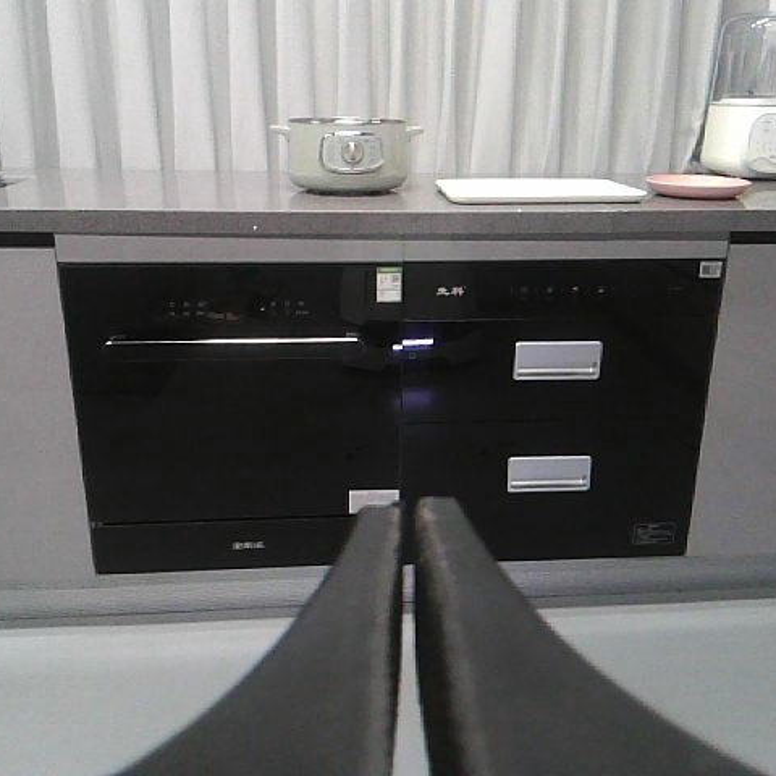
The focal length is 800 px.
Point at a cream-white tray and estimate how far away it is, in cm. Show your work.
Position in the image: (542, 189)
Edges: (438, 191), (647, 191)
Apparent span = 647 - 438 = 209 px
Real span ≈ 39.9 cm
Distance = focal length * real span / apparent span = 800 * 39.9 / 209 = 152.7 cm
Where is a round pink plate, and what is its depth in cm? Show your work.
Position in the image: (695, 185)
Edges: (650, 187), (747, 187)
Apparent span = 747 - 650 = 97 px
Real span ≈ 17.6 cm
Distance = focal length * real span / apparent span = 800 * 17.6 / 97 = 145.2 cm
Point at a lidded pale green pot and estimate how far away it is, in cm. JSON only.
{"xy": [348, 154], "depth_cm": 149.1}
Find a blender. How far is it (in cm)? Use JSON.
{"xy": [760, 97], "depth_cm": 185.4}
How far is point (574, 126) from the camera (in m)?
1.99
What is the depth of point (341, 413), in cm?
149.1
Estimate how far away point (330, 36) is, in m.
1.88
